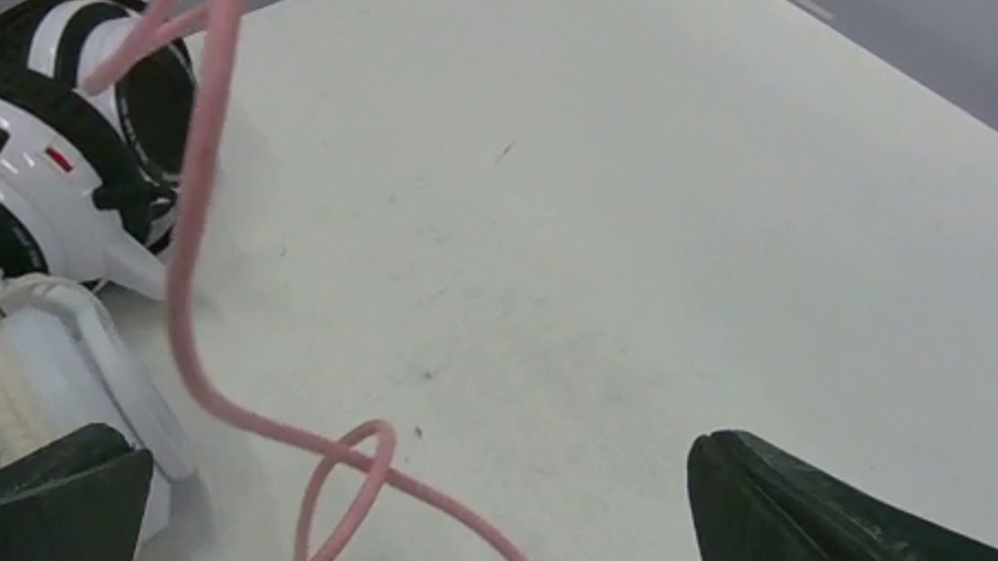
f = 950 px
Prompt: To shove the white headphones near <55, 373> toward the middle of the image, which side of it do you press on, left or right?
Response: Left

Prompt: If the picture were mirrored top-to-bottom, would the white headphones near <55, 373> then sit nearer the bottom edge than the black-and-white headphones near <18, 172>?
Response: No

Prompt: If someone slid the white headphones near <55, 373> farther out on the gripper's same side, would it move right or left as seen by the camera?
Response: Left

